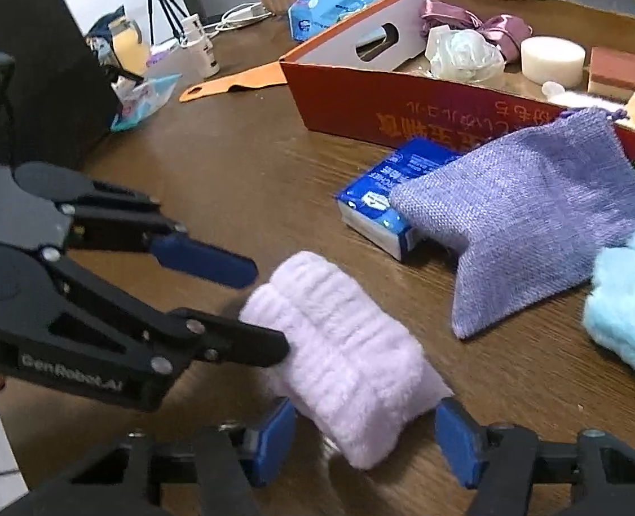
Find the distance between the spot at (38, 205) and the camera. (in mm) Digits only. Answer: 152
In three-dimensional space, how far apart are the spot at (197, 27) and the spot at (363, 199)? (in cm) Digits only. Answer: 42
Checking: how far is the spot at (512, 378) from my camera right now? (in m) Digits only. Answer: 0.17
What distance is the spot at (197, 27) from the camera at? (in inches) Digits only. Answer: 19
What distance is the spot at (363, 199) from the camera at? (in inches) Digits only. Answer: 9
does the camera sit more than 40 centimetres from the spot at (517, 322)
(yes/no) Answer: No
